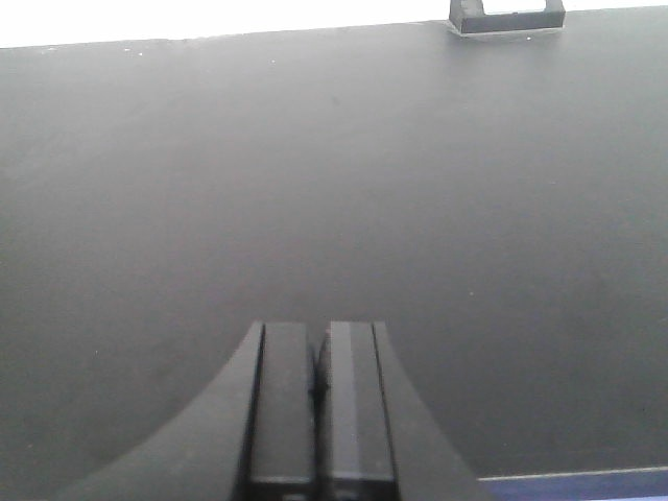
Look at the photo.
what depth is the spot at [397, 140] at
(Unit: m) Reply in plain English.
The distance between the lens and the spot at [397, 140] is 0.496 m.

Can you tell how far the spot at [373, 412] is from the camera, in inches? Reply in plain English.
The spot at [373, 412] sits 3.3 in from the camera.

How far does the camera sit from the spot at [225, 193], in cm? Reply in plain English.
The estimated depth of the spot at [225, 193] from the camera is 43.4 cm.

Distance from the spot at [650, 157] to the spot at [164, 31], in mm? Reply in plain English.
The straight-line distance between the spot at [164, 31] and the spot at [650, 157] is 743 mm.

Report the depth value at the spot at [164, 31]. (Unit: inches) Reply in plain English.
The spot at [164, 31] sits 34.3 in from the camera.

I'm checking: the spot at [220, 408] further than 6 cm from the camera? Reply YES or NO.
YES.

